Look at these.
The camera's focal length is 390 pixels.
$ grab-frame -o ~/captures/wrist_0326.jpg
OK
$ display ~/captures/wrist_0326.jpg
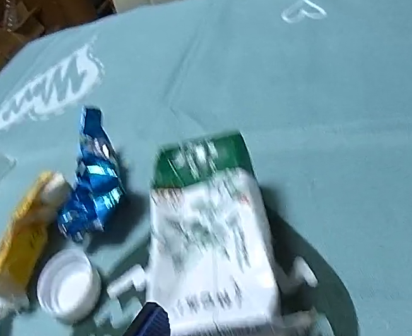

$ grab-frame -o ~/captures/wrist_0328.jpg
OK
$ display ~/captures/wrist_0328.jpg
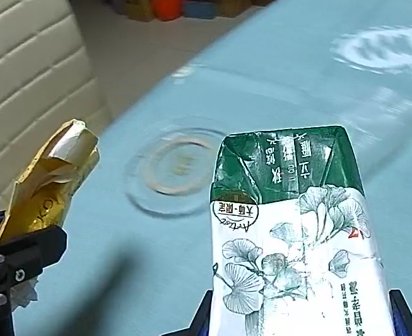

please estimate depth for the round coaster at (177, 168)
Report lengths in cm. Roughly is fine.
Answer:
29
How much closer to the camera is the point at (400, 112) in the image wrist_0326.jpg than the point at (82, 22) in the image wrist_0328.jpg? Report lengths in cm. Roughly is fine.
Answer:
251
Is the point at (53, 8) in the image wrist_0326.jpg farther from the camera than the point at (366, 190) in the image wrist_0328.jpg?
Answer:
yes
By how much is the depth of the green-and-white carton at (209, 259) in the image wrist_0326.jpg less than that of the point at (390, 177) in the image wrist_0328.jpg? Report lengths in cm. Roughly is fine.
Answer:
10
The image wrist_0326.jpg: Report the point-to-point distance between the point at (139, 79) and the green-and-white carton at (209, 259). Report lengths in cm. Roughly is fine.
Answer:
25
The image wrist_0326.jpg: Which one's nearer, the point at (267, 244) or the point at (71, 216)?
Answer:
point at (267, 244)
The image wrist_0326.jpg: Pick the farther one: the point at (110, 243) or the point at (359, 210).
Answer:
point at (110, 243)
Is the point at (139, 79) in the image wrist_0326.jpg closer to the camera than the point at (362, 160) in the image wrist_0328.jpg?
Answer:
no
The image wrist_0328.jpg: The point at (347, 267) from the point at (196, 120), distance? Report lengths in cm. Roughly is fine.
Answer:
24
